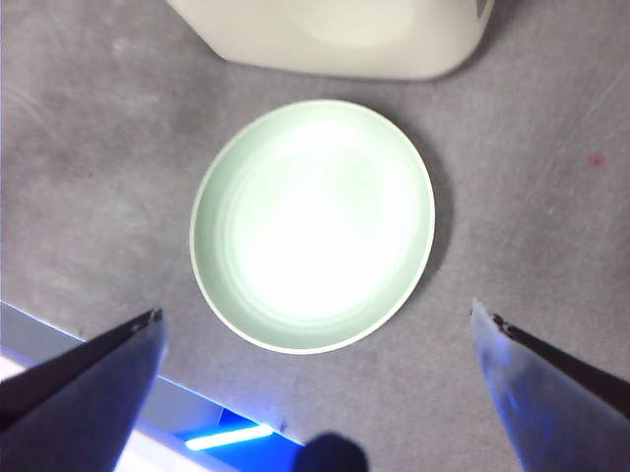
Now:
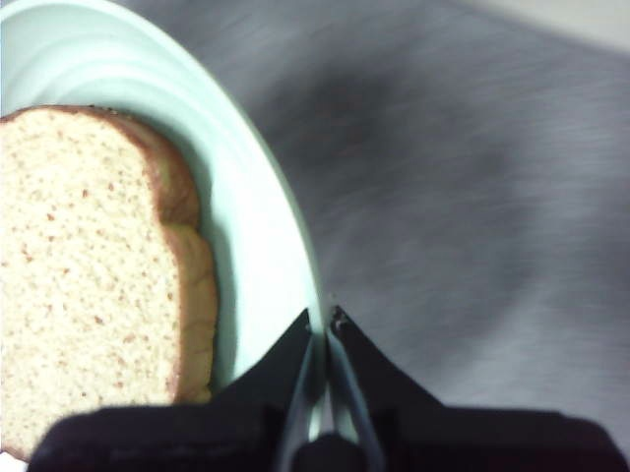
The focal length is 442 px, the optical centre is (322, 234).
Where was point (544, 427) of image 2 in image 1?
on the gripper
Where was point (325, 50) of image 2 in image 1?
[183, 95]
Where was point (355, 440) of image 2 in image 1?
on the gripper
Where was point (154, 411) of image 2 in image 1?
on the gripper
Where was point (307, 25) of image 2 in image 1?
[171, 83]
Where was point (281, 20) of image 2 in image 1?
[155, 82]
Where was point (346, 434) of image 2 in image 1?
on the gripper
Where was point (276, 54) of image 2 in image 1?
[154, 102]
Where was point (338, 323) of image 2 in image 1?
on the gripper
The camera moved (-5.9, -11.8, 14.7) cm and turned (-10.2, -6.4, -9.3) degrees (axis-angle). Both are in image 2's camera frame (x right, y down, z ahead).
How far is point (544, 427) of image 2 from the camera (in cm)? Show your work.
In image 1: it moves with the camera, so can't triangulate
Estimated depth ≈ 5.6 cm
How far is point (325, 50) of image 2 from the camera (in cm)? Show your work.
In image 1: (183, 95)
Lens distortion: small
With the camera's turn undone = (183, 95) rotated by (10.2, 6.4, 9.3) degrees = (259, -11)
Disparity in x = 259 − 325 = -66 px
Pixels from centre = 259 − 322 = -63 px
Depth = (focal length × move right − pixels from centre × move ahead) / disparity = (442 × (-5.9) − (-63) × 14.7) / (-66) = (-2607.8 − (-926.1)) / (-66) = -1681.7 / (-66) = 25.5 cm
